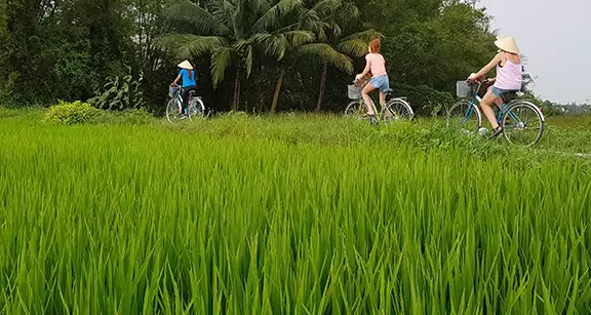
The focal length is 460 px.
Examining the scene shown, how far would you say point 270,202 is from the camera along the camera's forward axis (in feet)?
5.11

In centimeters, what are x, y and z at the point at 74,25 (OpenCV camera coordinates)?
(-701, -421, 1482)

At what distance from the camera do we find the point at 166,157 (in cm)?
286

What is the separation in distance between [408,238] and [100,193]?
1131 millimetres

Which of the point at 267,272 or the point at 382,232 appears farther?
the point at 382,232

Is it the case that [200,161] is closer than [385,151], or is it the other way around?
[200,161]

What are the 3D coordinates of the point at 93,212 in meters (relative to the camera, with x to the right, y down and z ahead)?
(-0.60, 0.16, 1.40)

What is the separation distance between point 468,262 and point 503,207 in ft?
1.95

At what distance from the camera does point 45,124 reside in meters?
7.40

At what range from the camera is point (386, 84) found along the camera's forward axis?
247 inches

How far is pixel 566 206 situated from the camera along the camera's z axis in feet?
4.36

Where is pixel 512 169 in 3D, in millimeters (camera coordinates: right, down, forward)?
(1072, 61, 2217)

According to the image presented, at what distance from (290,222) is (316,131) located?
15.1 ft

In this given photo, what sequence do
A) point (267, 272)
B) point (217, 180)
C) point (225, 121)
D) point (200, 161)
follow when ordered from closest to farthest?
point (267, 272) → point (217, 180) → point (200, 161) → point (225, 121)

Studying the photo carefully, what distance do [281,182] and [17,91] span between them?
1450cm

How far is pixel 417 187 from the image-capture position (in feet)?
5.74

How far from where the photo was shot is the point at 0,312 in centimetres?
68

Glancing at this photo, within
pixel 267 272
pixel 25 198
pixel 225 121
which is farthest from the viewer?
pixel 225 121

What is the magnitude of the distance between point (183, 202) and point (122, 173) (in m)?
0.94

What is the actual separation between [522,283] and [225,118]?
754cm

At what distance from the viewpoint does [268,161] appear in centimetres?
264

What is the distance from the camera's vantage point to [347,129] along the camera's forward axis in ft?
18.2
